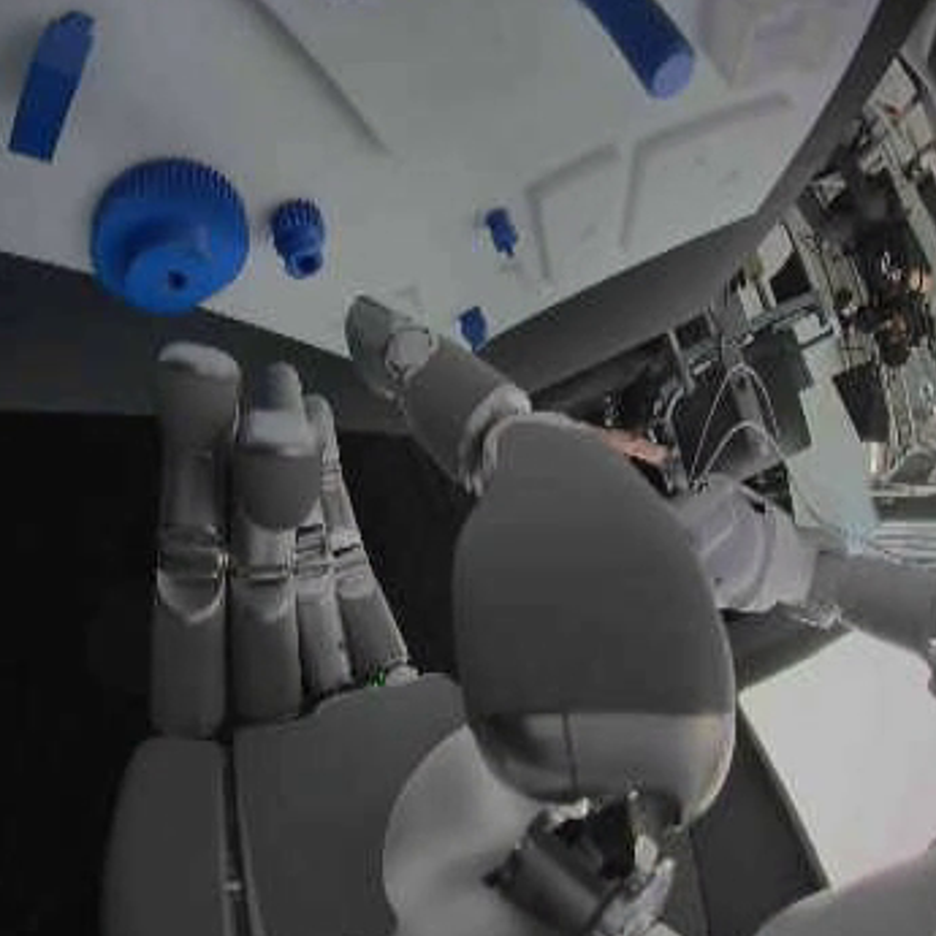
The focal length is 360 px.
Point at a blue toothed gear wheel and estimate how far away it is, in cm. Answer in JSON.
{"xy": [169, 231], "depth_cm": 9.3}
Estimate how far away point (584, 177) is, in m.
0.154
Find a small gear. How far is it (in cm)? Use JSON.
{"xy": [297, 231], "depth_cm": 12.5}
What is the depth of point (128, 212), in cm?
8.3
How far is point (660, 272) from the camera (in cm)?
32.8
